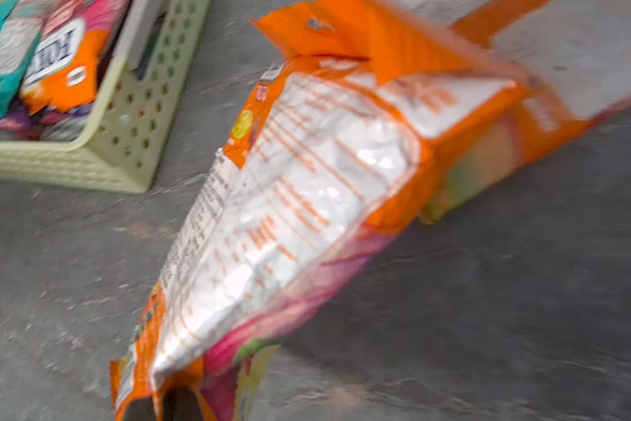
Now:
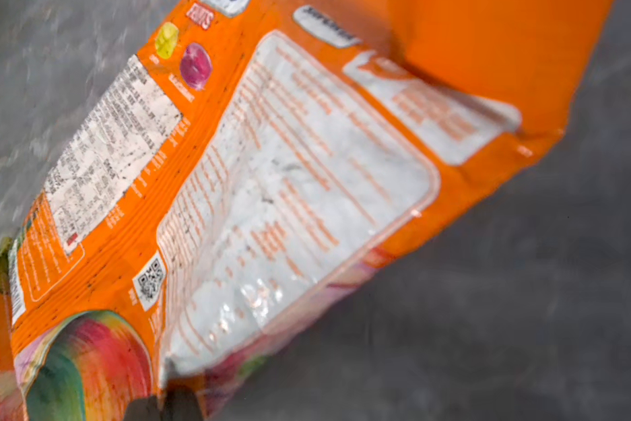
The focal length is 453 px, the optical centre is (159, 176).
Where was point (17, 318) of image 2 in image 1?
hidden
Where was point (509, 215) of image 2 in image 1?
[587, 270]
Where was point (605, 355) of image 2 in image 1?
out of view
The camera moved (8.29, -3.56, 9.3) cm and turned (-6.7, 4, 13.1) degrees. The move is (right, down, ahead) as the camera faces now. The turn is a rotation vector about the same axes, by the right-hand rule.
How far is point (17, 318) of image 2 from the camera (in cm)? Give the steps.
In image 1: hidden, so can't triangulate
Depth ≈ 17.8 cm
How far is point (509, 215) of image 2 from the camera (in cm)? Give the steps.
In image 1: (587, 270)
Lens distortion: small
Corrected for the turn = (587, 270) rotated by (6.7, -4, -13.1) degrees = (533, 123)
Parallax in y = 123 − 215 = -92 px
Pixels from centre = 123 − 176 = -53 px
Depth = (focal length × move down − pixels from centre × move ahead) ÷ parallax = (453 × (-3.56) − (-53) × 9.3) ÷ (-92) = (-1612.68 − (-492.9)) ÷ (-92) = -1119.78 ÷ (-92) = 12.2 cm
